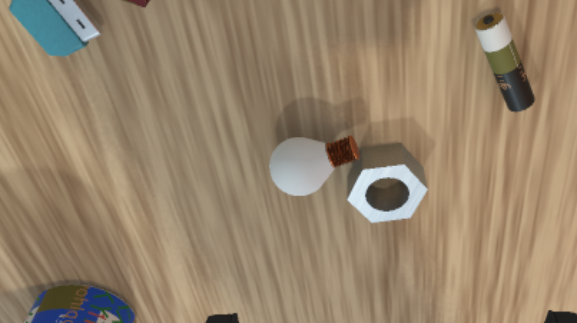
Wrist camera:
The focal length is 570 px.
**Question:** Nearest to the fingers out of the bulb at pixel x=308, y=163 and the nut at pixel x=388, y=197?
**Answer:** bulb

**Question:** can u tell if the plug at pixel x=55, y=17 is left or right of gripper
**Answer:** left

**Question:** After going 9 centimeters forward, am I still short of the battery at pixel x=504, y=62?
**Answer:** yes

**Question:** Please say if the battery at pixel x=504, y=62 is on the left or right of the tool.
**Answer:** right

